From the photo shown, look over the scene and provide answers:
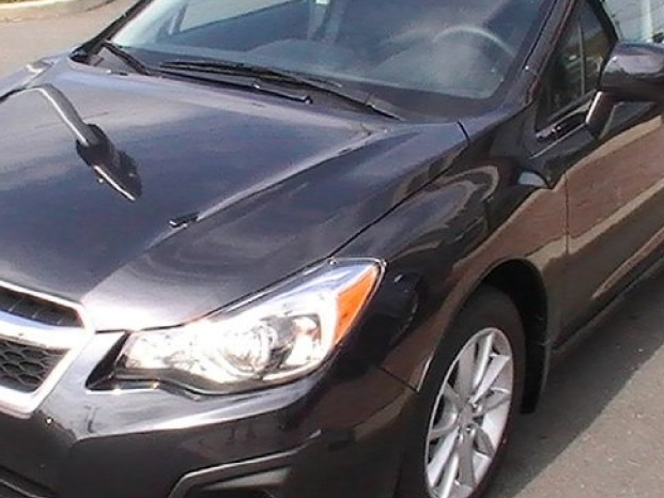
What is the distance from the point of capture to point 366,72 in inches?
143

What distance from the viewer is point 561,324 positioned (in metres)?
3.63

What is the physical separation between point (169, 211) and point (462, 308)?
0.78 m

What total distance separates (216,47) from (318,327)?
1.63m

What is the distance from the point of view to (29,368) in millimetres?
2608

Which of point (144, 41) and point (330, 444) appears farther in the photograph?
point (144, 41)

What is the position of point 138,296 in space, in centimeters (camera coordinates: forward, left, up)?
(256, 43, -10)

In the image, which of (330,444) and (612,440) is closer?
(330,444)

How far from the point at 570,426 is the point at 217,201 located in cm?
165

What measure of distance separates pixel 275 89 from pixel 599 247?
1.17 meters

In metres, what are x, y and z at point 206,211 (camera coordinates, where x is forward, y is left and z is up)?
(2.83, 0.31, 0.09)

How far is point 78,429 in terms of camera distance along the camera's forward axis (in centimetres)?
253

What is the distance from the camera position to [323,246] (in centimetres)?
271

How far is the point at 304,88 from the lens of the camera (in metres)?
3.56

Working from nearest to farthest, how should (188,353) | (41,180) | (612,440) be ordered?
(188,353)
(41,180)
(612,440)

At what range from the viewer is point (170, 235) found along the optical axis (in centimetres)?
273

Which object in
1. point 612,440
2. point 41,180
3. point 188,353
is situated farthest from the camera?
point 612,440

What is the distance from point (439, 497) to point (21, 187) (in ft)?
4.45

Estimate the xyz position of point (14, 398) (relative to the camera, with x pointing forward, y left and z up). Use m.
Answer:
(2.60, 0.71, -0.33)

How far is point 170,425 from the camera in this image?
2512 millimetres

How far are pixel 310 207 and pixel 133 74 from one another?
1.21 metres

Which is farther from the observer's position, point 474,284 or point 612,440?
point 612,440

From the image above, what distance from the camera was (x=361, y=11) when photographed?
388 cm
